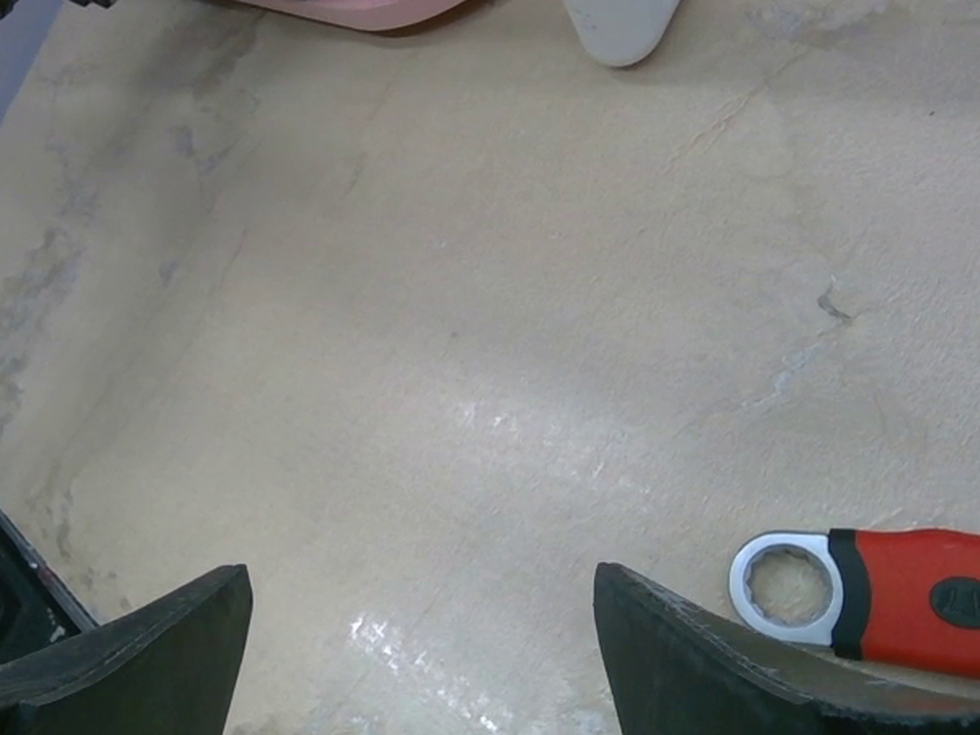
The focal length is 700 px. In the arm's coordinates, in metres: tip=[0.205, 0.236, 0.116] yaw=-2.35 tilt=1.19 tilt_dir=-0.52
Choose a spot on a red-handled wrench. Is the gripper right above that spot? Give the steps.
Red-handled wrench: at (945, 596)
Going straight down, the gripper lands at: (592, 606)
Offset right in the picture ≈ 0.096 m
Offset up in the picture ≈ -0.005 m
Picture right, in the arm's axes = (cos(yaw), sin(yaw)) = (cos(-2.35), sin(-2.35)) = (-0.703, -0.711)
Picture up, in the arm's axes = (-sin(yaw), cos(yaw)) = (0.711, -0.703)
Move = offset right × picture right + offset up × picture up = 0.096 × (-0.703, -0.711) + (-0.005) × (0.711, -0.703) = (-0.071, -0.065) m
New position = tip + move = (0.205, 0.236) + (-0.071, -0.065) = (0.134, 0.171) m
Distance to move = √((-0.071)² + (-0.065)²) = 0.096 m
Lined up (within 0.02 m)? 0.096 ≥ 0.02, so no
